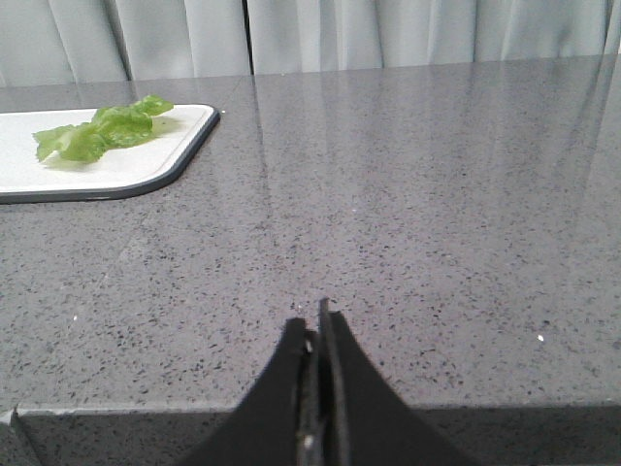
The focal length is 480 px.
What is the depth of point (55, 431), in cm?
19.9
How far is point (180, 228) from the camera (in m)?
0.322
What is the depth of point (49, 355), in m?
0.223
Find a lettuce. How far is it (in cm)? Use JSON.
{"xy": [114, 126], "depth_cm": 46.5}
